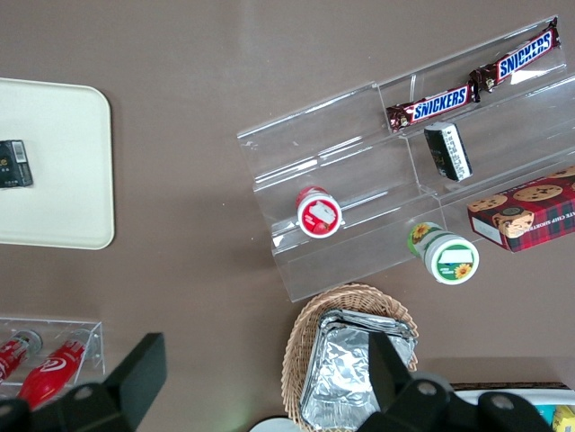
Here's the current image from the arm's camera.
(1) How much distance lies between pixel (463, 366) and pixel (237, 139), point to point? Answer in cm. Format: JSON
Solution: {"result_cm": 58.3}
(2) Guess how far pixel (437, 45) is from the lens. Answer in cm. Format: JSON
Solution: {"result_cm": 54.0}
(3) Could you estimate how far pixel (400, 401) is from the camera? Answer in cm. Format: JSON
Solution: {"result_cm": 9.6}
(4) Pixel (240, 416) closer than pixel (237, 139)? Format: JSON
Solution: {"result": false}
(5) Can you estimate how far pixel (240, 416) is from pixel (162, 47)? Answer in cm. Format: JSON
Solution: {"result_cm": 65.9}
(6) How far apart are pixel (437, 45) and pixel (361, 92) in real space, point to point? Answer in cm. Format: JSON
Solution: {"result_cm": 13.0}
